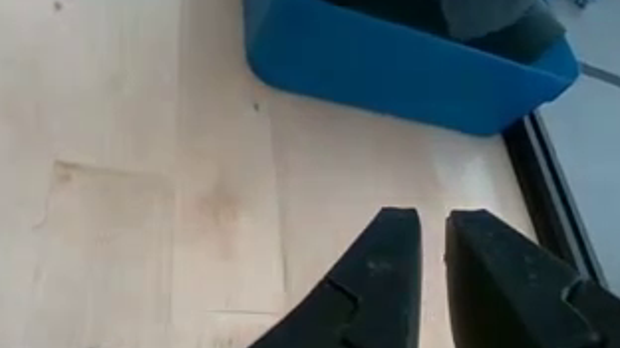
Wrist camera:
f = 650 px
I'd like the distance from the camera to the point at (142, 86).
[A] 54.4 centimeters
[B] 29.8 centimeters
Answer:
B
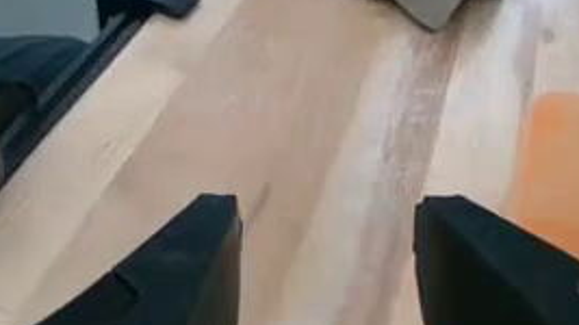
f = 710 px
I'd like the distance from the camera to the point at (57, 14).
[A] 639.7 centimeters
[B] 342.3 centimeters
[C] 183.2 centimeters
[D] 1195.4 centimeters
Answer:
C
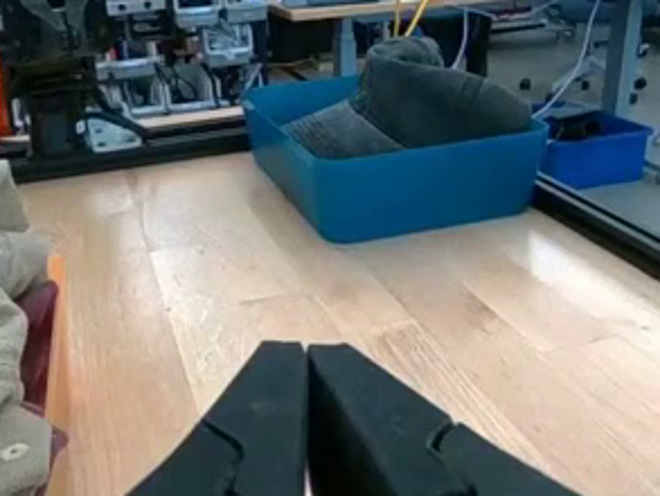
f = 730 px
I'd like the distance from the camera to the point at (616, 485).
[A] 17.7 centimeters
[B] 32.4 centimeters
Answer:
B
